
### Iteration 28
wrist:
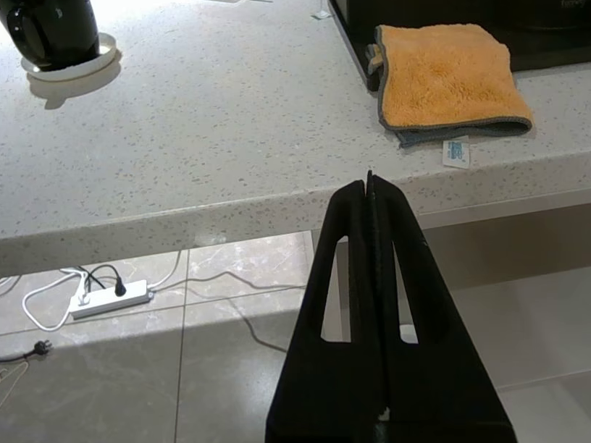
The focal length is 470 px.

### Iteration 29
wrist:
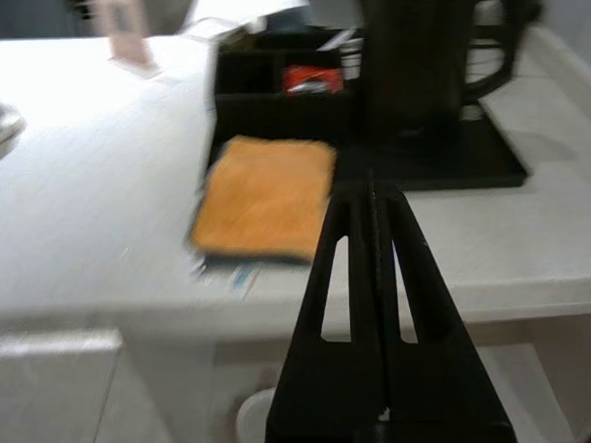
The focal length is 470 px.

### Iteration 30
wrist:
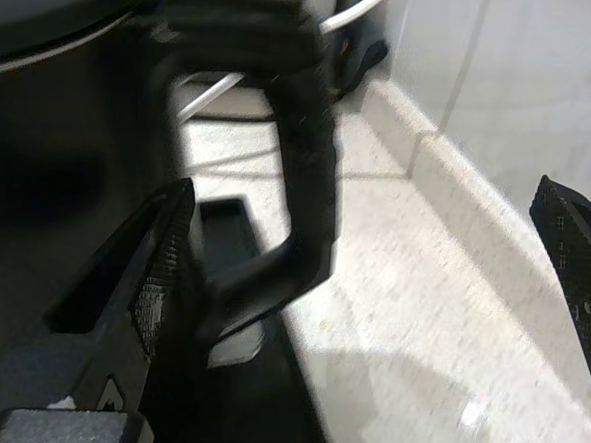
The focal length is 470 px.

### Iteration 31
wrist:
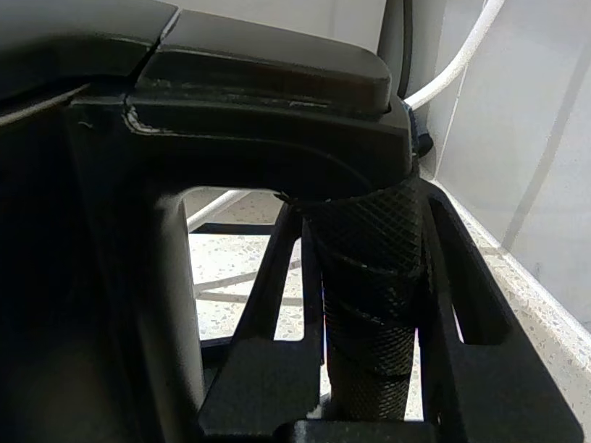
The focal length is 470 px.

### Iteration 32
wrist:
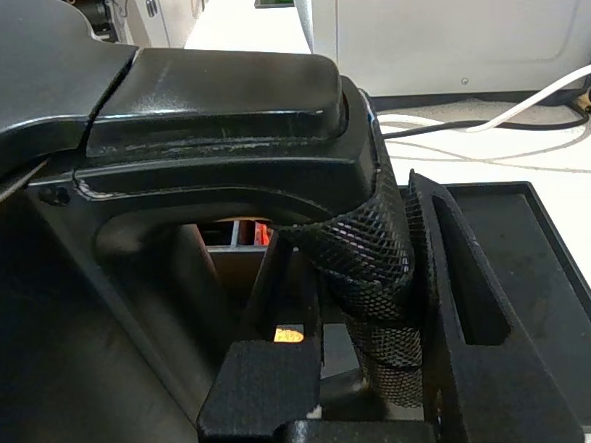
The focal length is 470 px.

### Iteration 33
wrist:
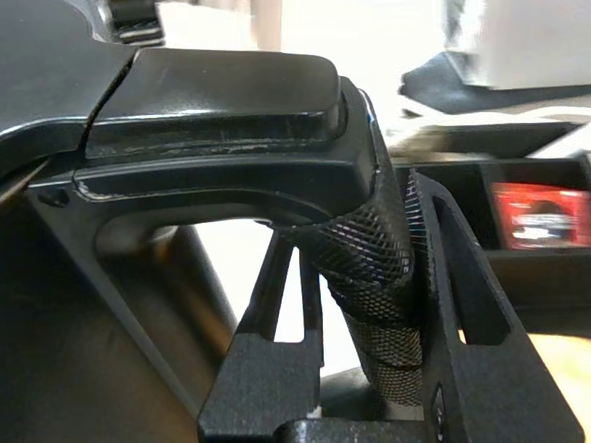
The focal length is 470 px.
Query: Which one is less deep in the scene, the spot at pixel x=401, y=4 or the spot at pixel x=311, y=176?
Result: The spot at pixel x=311, y=176
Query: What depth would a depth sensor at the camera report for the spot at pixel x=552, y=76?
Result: ~20.7 in
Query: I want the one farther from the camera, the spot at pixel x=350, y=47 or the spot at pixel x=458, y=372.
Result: The spot at pixel x=350, y=47
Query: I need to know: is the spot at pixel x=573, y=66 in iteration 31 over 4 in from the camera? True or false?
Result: True
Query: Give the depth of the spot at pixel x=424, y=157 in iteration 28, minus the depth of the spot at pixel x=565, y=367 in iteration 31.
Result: 4.6 in
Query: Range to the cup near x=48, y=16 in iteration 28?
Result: ~18.2 in
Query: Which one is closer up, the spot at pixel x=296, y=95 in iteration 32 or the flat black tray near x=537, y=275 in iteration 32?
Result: The spot at pixel x=296, y=95 in iteration 32
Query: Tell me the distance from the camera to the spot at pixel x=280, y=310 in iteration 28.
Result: ~50.1 in
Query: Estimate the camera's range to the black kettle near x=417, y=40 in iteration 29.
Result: ~17.9 in
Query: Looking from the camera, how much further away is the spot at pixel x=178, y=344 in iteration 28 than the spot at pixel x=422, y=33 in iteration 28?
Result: ~31.7 in
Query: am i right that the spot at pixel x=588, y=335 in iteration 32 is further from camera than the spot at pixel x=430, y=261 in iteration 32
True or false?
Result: True
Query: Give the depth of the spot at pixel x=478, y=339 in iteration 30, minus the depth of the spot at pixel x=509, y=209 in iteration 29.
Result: -7.6 in
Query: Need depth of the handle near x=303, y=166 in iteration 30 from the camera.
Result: ~6.2 in
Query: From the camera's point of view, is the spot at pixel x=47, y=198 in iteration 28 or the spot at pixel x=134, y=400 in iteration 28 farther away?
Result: The spot at pixel x=134, y=400 in iteration 28
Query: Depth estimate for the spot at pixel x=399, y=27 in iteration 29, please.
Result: ~17.8 in
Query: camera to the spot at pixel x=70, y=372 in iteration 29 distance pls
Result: ~51.1 in
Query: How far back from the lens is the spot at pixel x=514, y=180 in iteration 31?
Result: ~10.9 in
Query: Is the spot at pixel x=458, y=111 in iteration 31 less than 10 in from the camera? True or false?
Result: False
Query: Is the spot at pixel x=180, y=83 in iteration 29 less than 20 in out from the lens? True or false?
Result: False
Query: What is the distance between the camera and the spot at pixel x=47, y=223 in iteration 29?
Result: ~18.8 in
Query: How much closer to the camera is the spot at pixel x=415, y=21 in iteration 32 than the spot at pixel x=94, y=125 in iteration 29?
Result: 4.0 in
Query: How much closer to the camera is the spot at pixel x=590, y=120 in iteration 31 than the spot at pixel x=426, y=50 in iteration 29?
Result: 9.4 in
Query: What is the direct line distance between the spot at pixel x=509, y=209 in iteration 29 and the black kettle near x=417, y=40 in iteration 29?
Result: ~7.7 in
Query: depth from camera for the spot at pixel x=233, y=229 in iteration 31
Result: ~13.8 in
